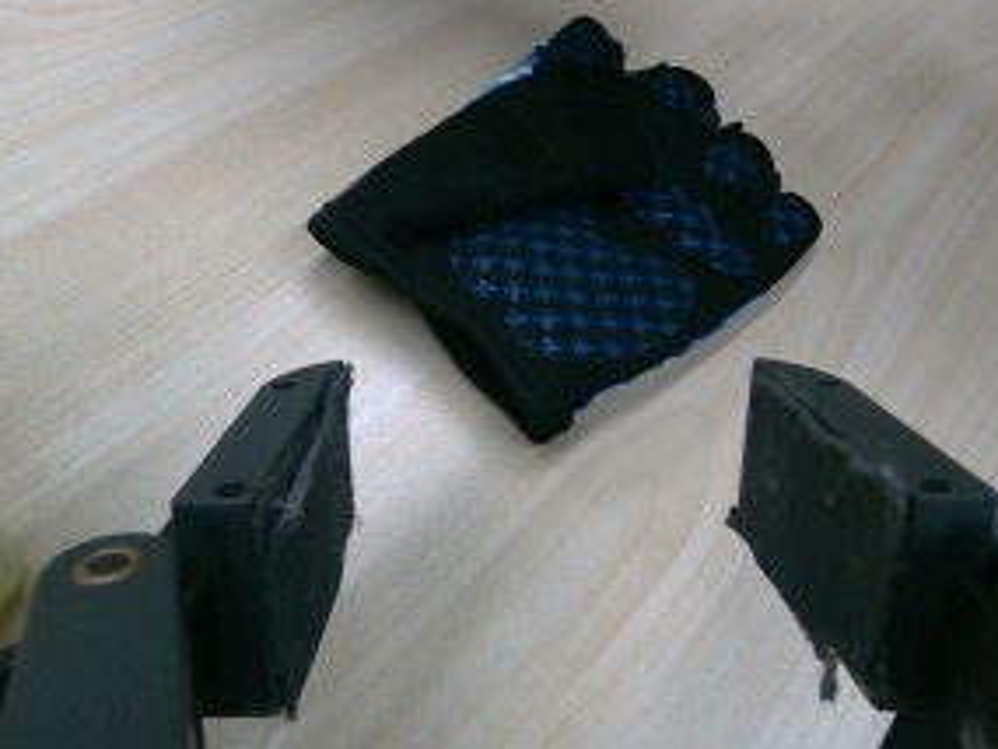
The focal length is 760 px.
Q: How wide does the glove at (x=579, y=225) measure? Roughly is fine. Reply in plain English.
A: Around 7 centimeters across.
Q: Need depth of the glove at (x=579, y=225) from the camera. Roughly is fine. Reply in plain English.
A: Roughly 17 centimeters from the viewpoint.
